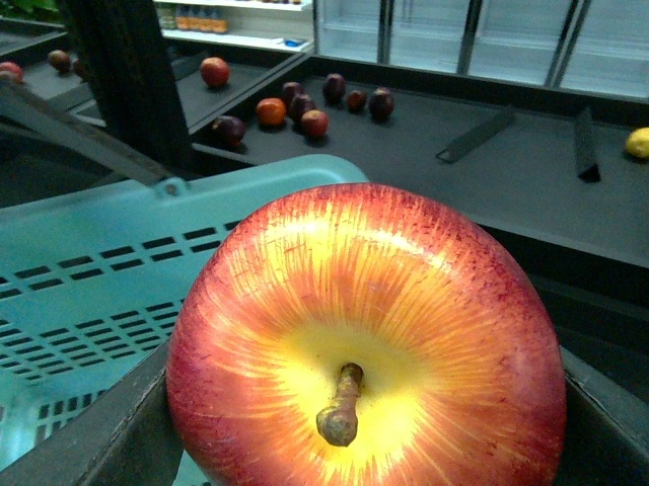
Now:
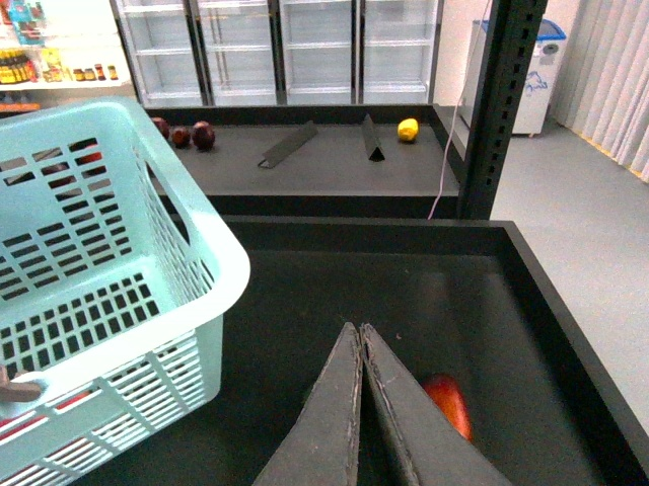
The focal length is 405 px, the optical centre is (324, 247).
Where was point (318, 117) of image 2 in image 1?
[517, 98]
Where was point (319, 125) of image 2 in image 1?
[517, 109]
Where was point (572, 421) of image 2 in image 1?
out of view
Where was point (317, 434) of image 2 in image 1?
on the gripper
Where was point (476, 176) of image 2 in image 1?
out of view
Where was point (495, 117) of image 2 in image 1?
out of view
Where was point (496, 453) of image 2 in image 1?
out of view
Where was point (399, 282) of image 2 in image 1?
hidden
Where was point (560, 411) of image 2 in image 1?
out of view
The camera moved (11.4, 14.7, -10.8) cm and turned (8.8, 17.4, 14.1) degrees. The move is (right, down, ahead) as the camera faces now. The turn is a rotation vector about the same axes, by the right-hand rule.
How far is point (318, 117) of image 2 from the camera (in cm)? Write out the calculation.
In image 1: (517, 98)
Lens distortion: small
Corrected for the turn = (517, 98) rotated by (-8.8, -17.4, -14.1) degrees = (348, 151)
Parallax in y = 151 − 117 = 34 px
Pixels from centre = 151 − 247 = -96 px
Depth = (focal length × move down − pixels from centre × move ahead) ÷ parallax = (405 × 14.7 − (-96) × (-10.8)) ÷ 34 = (5953.5 − 1036.8) ÷ 34 = 4916.7 ÷ 34 = 144.6 cm
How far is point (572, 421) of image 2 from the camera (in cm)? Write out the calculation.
In image 1: out of view, so can't triangulate
Depth by eye ≈ 50.5 cm
